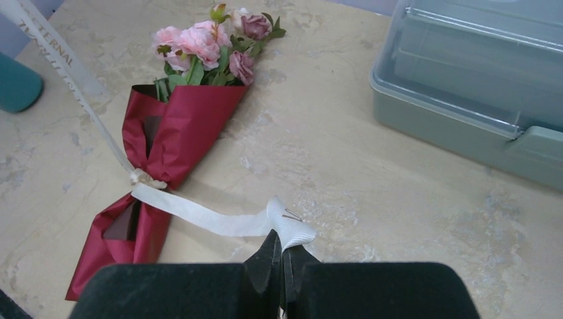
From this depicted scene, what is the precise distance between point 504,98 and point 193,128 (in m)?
0.367

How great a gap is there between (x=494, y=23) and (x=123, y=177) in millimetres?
533

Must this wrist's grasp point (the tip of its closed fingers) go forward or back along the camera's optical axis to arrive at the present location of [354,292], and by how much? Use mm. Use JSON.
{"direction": "back", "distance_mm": 115}

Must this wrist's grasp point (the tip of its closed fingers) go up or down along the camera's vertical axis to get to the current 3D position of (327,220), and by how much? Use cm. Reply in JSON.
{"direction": "down", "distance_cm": 4.5}

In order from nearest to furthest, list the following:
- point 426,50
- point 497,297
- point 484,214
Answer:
point 426,50 < point 497,297 < point 484,214

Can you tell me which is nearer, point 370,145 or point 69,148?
point 370,145

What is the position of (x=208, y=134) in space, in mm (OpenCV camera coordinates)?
(-116, -42, 428)

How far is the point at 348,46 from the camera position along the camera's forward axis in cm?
49.7

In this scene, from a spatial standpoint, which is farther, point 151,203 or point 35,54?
point 35,54

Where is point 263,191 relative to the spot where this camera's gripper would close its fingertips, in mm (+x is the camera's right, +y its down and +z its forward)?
(-32, 6, 291)

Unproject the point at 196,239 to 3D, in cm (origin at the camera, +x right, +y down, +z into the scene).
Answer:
(-13.5, 11.5, 43.1)

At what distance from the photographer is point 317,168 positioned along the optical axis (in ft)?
1.427

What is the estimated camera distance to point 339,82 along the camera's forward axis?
477mm

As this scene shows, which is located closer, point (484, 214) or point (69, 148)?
point (484, 214)

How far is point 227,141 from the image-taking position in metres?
0.476

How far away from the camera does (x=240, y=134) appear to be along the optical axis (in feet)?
1.563

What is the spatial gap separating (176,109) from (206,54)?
10.4cm

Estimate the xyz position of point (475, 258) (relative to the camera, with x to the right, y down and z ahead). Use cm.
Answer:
(23.9, 12.1, 36.0)

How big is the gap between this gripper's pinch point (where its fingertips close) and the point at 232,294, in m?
0.117

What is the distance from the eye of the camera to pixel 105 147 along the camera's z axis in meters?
0.514

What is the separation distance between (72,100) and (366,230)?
601mm

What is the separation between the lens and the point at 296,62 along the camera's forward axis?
19.86 inches

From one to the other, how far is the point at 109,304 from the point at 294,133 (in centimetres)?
43.5

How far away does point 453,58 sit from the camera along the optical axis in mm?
266

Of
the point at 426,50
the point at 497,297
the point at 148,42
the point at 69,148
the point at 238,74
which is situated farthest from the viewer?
the point at 148,42

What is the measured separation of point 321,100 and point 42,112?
21.80 inches

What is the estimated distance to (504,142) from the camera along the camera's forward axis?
316 millimetres
